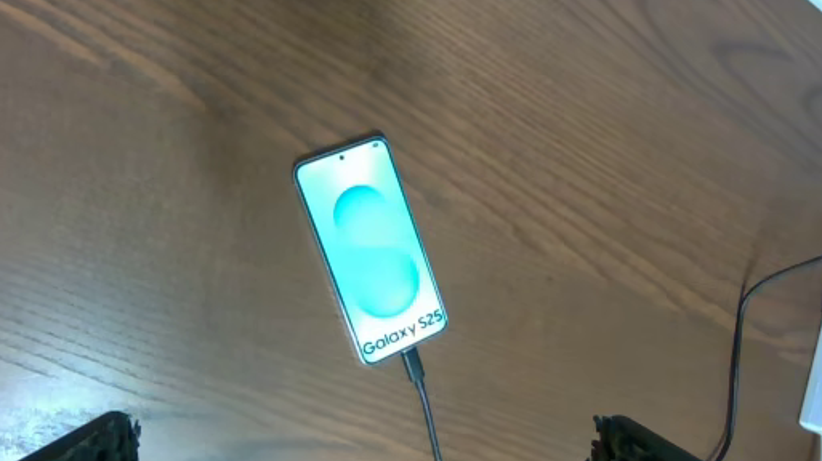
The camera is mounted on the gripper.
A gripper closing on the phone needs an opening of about 7 centimetres.
